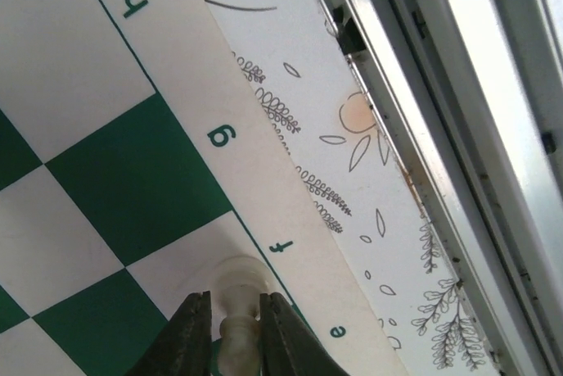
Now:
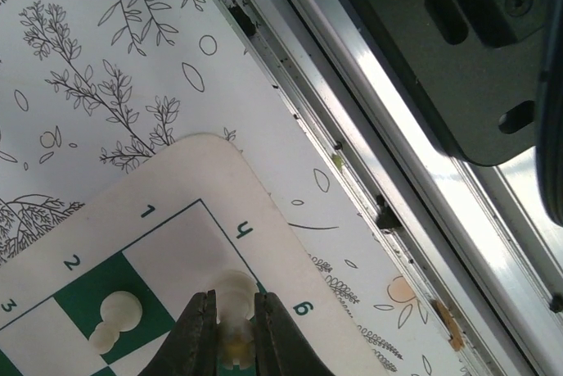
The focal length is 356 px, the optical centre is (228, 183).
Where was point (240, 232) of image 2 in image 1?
[130, 6]
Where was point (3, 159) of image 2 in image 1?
out of view
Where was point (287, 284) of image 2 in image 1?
[200, 98]
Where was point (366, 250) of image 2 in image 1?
[314, 49]
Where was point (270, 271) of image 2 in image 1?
[175, 77]
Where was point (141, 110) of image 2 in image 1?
out of view
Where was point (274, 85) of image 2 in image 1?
out of view
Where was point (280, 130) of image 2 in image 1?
out of view
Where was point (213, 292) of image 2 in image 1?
on the gripper
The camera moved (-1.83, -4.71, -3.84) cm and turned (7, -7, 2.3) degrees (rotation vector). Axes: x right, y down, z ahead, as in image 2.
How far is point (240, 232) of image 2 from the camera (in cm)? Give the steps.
In image 1: (130, 6)
Lens distortion: small
Without the rotation = (130, 6) rotated by (-7, 7, -2.3) degrees = (174, 64)
Shift in y = 64 - 232 = -168 px
Pixels from centre = 64 - 183 = -119 px
Depth = (focal length × move down - pixels from centre × move ahead) / shift = (356 × (-4.71) - (-119) × (-3.84)) / (-168) = (-1676.76 - 456.96) / (-168) = -2133.72 / (-168) = 12.7 cm
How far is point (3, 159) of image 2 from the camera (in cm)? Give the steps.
In image 1: out of view, so can't triangulate
Depth ≈ 13.3 cm
